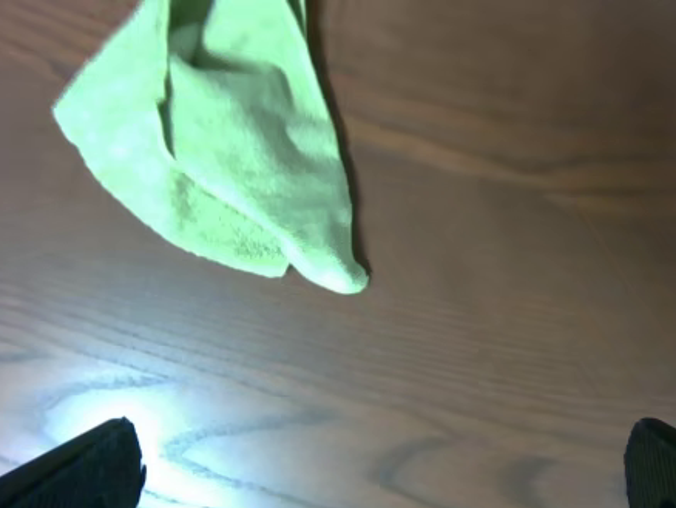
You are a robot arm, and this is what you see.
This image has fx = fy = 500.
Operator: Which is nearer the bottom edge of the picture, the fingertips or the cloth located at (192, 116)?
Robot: the fingertips
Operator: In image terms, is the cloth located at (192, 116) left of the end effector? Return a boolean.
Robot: true
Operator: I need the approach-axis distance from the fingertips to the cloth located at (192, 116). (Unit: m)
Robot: 0.268 m
